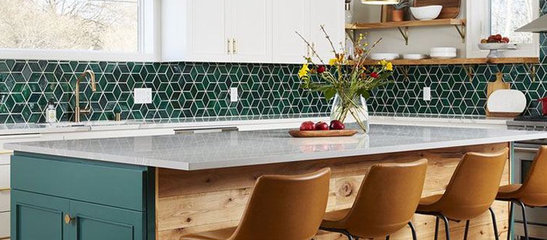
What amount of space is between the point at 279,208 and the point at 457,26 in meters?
4.54

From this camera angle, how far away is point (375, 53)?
7.55 m

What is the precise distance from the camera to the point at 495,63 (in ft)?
22.2

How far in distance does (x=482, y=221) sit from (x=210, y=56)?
253cm

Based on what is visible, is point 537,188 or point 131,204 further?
point 537,188

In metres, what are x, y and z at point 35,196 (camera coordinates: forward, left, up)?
(3.66, 1.01, -0.33)

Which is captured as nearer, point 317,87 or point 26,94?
point 317,87

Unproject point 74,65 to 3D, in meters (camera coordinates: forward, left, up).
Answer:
(5.94, 1.37, 0.38)

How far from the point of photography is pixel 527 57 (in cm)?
655

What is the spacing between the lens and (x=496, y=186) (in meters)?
3.95

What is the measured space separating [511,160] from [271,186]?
2365 mm

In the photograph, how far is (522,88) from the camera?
6.70m

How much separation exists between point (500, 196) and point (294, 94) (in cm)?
333

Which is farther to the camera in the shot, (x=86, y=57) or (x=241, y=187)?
(x=86, y=57)

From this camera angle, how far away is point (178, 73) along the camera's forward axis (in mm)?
6572

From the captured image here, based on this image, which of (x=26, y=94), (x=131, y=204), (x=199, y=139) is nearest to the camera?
(x=131, y=204)

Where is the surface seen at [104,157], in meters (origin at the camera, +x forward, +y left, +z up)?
(3.16, 0.62, -0.14)

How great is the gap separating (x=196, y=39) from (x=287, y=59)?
92cm

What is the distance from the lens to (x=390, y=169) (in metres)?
3.32

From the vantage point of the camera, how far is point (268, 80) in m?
7.19

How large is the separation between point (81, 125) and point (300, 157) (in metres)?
2.53

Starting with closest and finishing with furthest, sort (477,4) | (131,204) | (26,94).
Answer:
1. (131,204)
2. (26,94)
3. (477,4)

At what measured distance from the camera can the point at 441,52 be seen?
697cm
